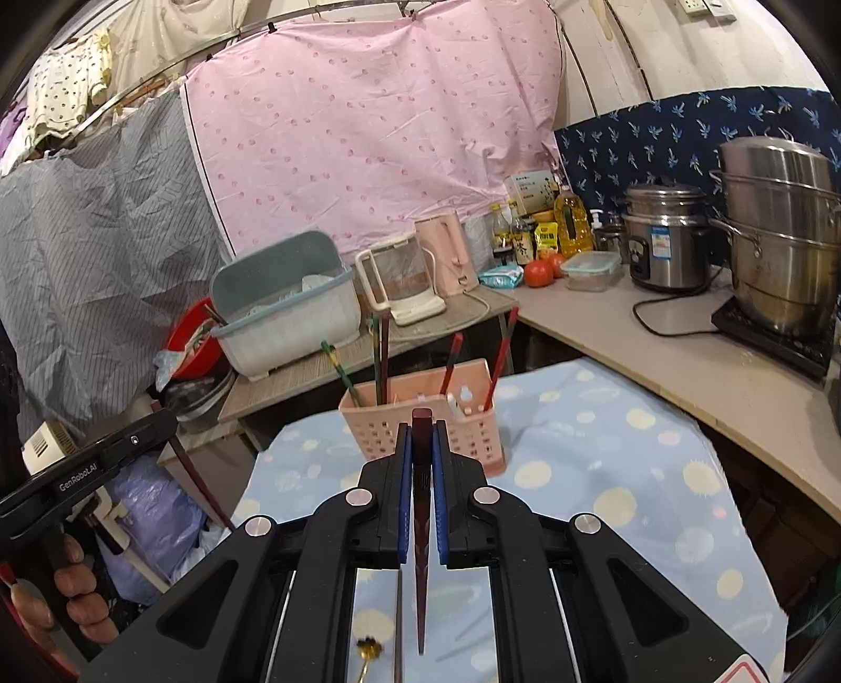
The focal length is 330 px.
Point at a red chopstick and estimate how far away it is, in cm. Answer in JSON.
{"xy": [515, 309], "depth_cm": 37.1}
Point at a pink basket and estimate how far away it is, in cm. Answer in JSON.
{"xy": [474, 435], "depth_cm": 38.5}
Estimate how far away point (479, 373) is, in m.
0.41
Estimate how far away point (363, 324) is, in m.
0.92
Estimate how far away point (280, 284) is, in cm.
92.2
